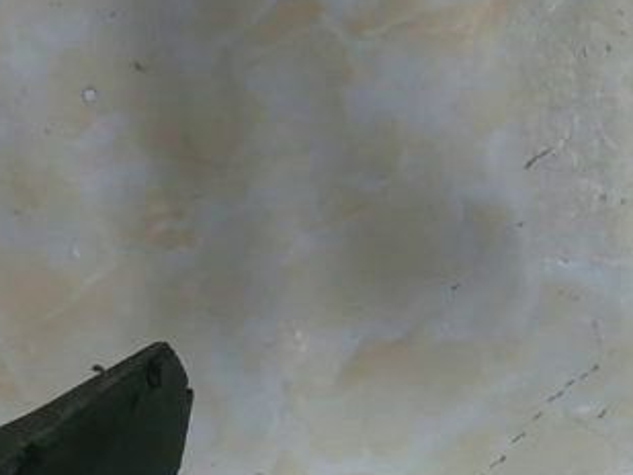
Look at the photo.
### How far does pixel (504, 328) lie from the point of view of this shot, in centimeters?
~18.4 centimeters

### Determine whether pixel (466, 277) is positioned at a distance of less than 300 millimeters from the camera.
Yes

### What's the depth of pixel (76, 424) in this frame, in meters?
~0.110 meters

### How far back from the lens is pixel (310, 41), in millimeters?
~161 millimeters

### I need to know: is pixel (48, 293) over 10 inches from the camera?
No

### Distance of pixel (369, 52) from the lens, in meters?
~0.163 meters

